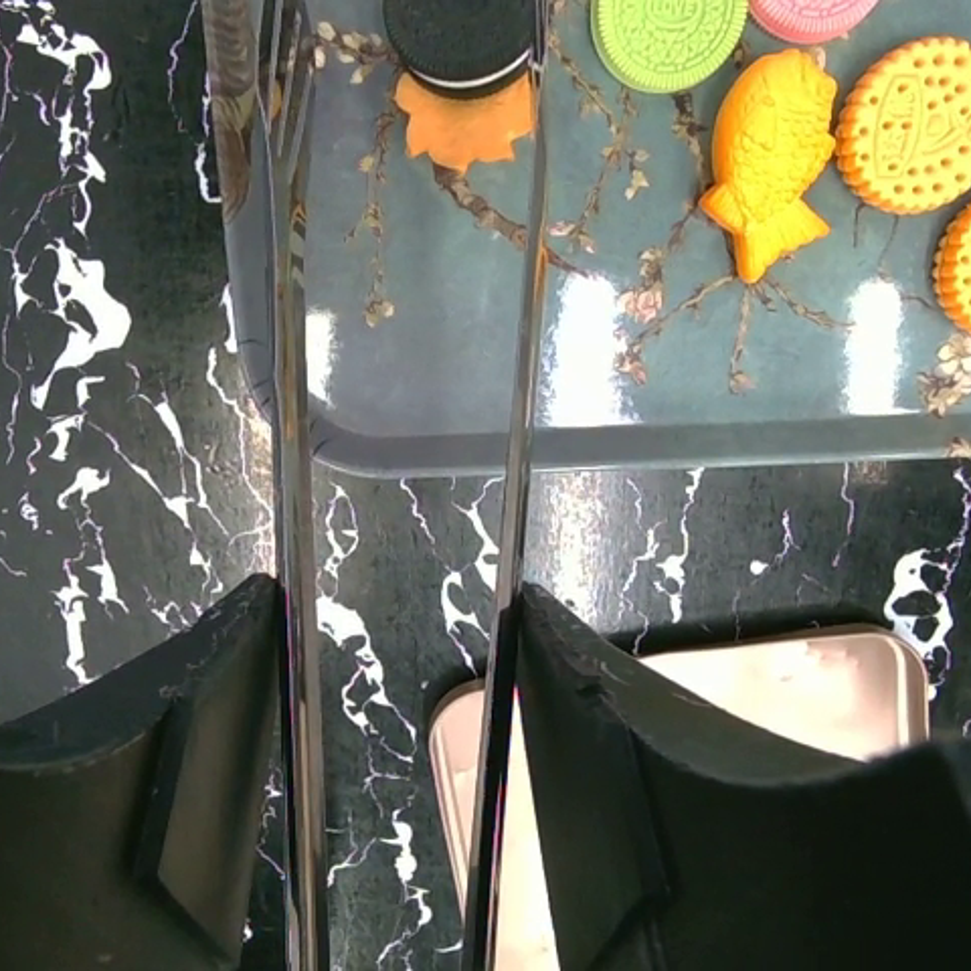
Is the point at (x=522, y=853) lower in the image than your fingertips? Yes
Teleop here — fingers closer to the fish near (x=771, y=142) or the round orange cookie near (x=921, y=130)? The fish
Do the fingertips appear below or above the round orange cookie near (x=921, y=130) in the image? Below
